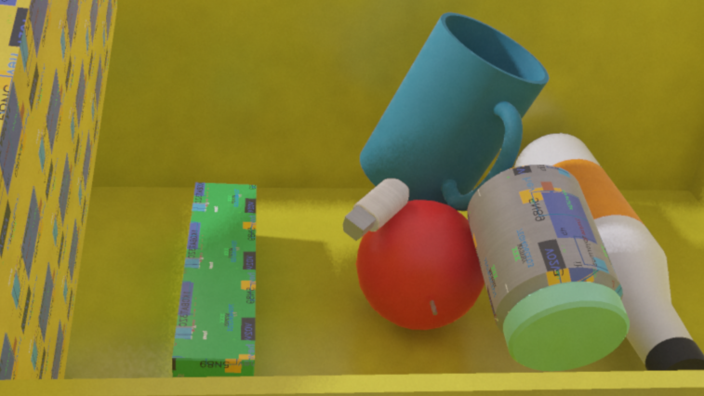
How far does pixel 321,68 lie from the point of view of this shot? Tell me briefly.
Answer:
592 millimetres.
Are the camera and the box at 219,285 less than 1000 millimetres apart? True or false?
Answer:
true
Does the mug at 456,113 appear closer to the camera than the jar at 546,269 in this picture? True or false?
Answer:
false
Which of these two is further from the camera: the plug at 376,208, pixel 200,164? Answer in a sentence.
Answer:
The more distant is pixel 200,164.
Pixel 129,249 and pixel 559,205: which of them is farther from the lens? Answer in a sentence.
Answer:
My answer is pixel 129,249.
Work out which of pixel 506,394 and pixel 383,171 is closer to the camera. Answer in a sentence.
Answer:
Pixel 506,394 is nearer.
